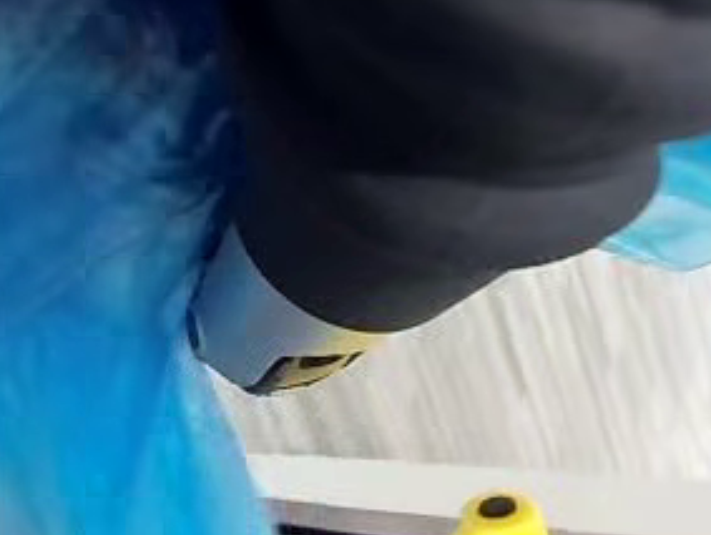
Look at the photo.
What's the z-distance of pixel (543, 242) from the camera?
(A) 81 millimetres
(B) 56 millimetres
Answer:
A
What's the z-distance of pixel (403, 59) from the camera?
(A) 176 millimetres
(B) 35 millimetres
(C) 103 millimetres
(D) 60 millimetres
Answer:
D
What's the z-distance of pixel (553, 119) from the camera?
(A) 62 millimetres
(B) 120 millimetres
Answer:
A
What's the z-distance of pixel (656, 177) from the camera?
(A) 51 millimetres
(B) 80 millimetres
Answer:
B
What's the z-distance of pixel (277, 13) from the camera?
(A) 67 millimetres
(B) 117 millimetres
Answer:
A
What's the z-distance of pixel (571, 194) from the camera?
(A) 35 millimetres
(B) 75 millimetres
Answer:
B
